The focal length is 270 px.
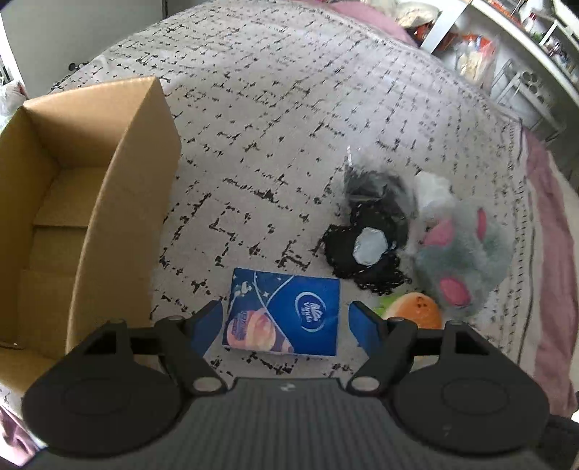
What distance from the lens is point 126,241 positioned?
13.2cm

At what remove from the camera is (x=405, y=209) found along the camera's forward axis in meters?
0.204

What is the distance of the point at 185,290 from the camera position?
0.178 meters

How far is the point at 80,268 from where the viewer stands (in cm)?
8.8

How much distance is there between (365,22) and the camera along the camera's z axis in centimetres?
44.1

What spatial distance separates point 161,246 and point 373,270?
0.520 ft

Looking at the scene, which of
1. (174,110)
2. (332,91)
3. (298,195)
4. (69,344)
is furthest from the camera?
(332,91)

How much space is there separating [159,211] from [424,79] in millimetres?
458

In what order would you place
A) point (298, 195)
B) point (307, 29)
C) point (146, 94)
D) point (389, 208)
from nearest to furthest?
point (146, 94)
point (389, 208)
point (298, 195)
point (307, 29)

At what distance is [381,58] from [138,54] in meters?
0.398

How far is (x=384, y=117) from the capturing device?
0.279 metres

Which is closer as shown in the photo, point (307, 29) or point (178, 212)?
point (178, 212)

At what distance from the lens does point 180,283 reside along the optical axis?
7.07 inches

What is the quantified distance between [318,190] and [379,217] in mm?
61

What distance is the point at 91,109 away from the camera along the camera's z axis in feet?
0.480

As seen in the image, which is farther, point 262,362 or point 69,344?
point 262,362

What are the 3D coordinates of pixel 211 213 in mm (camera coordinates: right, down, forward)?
(-59, -22, 204)

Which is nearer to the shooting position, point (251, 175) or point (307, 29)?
point (251, 175)

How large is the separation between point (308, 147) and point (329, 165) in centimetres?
2.7

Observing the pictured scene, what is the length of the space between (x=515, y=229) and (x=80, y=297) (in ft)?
1.415

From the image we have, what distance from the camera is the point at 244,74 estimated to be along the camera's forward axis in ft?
0.926

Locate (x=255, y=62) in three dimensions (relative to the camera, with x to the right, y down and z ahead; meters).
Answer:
(-0.042, -0.243, 0.304)

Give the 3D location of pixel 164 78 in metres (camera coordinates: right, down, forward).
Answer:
(-0.154, -0.205, 0.269)
